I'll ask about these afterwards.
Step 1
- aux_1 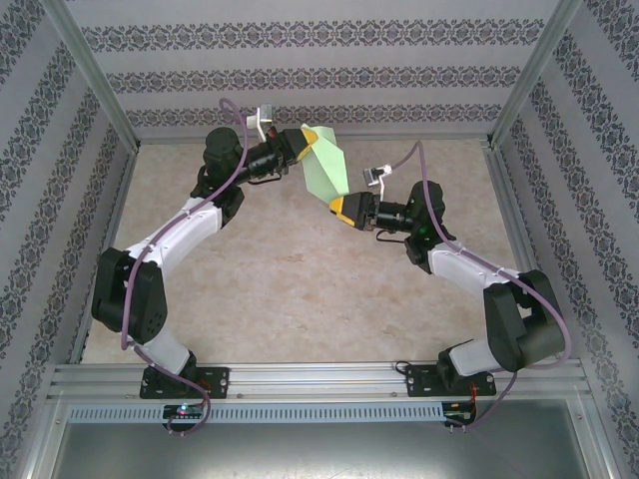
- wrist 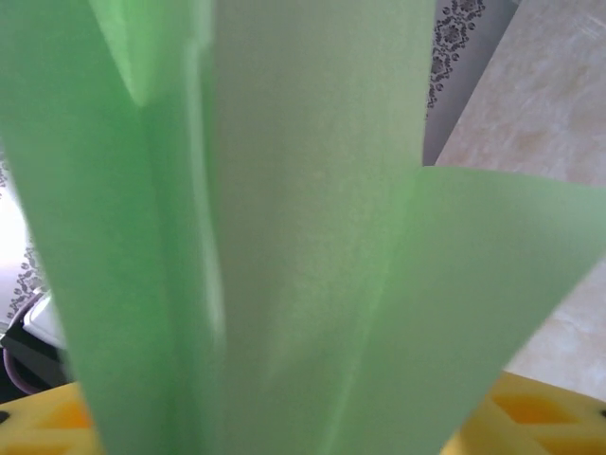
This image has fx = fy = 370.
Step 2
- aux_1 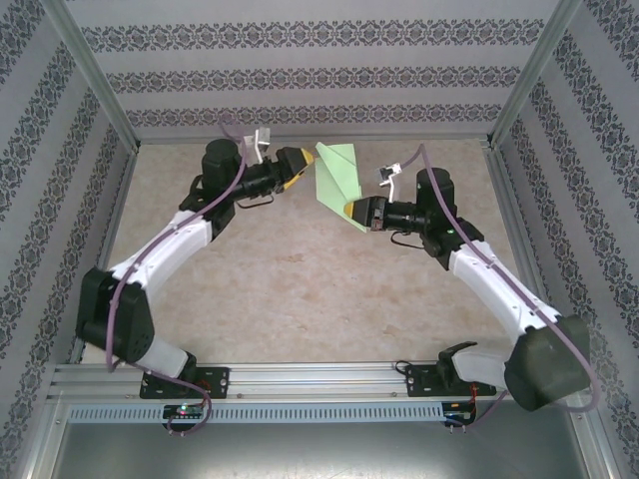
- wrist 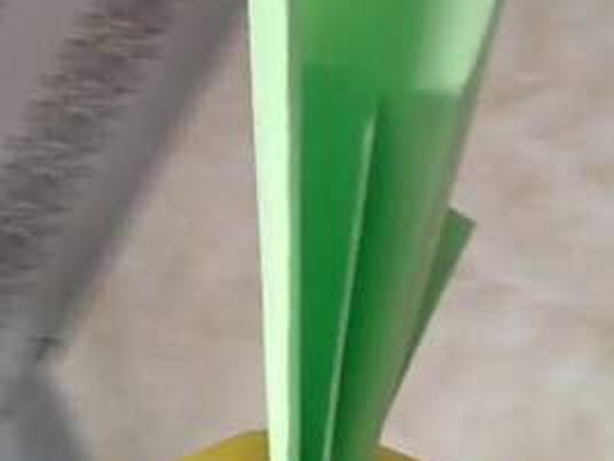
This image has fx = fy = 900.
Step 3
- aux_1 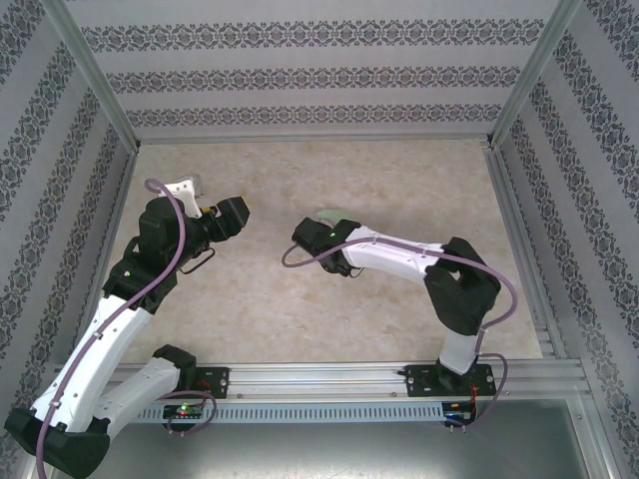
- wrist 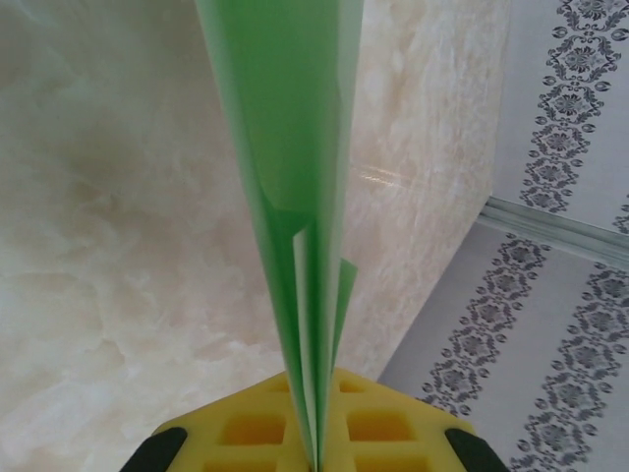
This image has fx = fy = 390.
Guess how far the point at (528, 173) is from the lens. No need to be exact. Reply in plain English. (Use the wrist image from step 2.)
The distance from the camera to the point at (528, 173) comes out to 17 inches.
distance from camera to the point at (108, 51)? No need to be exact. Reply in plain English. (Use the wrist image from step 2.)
The z-distance from the camera to the point at (108, 51) is 30 inches.
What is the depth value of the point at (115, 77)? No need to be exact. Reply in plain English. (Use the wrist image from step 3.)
The distance from the camera to the point at (115, 77) is 5 inches.
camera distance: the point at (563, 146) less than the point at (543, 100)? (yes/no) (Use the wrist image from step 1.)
Yes
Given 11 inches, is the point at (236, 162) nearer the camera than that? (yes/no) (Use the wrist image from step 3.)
Yes
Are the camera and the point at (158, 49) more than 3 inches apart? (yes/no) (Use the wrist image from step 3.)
Yes
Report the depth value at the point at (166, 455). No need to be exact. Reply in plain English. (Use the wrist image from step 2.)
From where the picture was taken, the point at (166, 455) is about 23 inches away.
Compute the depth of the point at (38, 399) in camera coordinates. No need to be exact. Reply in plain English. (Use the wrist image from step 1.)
The point at (38, 399) sits 3 inches from the camera.
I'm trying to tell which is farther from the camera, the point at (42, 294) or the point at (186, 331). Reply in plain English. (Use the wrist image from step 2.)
Of the point at (42, 294) and the point at (186, 331), the more remote from the camera is the point at (42, 294).
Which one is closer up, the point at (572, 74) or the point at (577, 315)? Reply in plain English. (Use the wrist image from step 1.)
The nearer to the camera, of the point at (572, 74) and the point at (577, 315), is the point at (577, 315).
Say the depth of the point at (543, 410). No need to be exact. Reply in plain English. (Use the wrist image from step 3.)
Along the camera's viewing axis, the point at (543, 410) is 20 inches out.
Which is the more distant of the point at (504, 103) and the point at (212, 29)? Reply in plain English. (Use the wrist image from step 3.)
As for the point at (504, 103) and the point at (212, 29), the farther away is the point at (504, 103).
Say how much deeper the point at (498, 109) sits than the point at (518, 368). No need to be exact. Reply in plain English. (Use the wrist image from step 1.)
The depth of the point at (498, 109) minus the depth of the point at (518, 368) comes out to 8 inches.
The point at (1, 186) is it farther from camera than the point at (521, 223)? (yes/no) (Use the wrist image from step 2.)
Yes
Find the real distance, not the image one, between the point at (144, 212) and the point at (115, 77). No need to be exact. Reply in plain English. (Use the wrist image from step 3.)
The straight-line distance between the point at (144, 212) and the point at (115, 77) is 2 inches.
